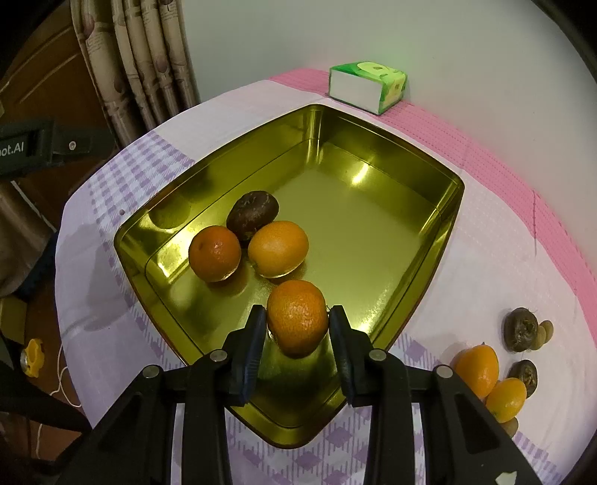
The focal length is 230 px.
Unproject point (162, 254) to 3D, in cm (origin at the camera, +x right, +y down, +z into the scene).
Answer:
(-11.3, 0.1, 16.9)

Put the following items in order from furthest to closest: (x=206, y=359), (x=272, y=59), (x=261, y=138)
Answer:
(x=272, y=59), (x=261, y=138), (x=206, y=359)

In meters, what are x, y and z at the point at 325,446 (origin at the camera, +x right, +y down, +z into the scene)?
(0.018, 0.121, 0.106)

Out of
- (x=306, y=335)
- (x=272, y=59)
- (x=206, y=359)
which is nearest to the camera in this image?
(x=206, y=359)

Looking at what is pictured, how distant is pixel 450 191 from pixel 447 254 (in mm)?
57

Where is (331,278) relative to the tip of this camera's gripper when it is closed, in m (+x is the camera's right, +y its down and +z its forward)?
(0.024, -0.019, 0.034)

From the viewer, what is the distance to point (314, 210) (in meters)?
0.193

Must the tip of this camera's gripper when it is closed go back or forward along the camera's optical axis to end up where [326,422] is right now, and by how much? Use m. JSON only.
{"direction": "back", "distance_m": 0.051}

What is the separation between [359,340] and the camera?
89 mm

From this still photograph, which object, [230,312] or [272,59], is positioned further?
[272,59]

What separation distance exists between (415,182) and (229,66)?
0.769 metres

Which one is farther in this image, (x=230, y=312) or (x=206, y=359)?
(x=230, y=312)

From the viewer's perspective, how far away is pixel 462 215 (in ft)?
0.651

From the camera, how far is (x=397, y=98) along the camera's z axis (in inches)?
12.56

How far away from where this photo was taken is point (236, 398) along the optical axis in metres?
0.063

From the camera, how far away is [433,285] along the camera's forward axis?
161 millimetres

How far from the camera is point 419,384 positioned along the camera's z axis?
0.064m

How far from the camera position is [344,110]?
0.296 m

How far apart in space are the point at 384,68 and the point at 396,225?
324 mm

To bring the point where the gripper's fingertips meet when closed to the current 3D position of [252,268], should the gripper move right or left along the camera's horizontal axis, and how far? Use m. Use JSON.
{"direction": "left", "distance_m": 0.034}

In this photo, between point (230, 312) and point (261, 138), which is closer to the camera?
point (230, 312)

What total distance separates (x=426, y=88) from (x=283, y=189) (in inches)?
14.28

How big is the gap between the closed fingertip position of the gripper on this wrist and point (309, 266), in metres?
0.047

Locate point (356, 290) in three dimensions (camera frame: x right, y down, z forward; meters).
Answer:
(0.042, 0.026, 0.159)

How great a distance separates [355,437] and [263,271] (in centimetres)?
12.7

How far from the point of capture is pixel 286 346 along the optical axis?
0.110 meters

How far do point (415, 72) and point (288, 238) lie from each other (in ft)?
1.370
